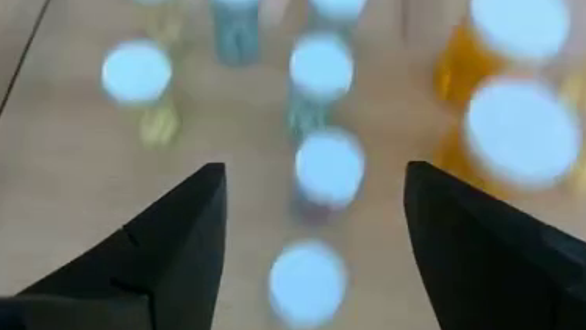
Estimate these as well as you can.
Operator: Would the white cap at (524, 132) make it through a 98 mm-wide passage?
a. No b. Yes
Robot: b
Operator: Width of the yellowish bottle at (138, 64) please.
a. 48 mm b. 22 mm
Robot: b
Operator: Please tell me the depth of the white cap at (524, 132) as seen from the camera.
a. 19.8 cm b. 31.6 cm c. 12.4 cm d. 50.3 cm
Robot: a
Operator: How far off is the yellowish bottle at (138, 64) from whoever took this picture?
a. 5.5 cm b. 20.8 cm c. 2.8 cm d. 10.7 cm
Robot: b
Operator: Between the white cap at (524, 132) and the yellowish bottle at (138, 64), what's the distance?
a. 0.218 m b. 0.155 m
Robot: b
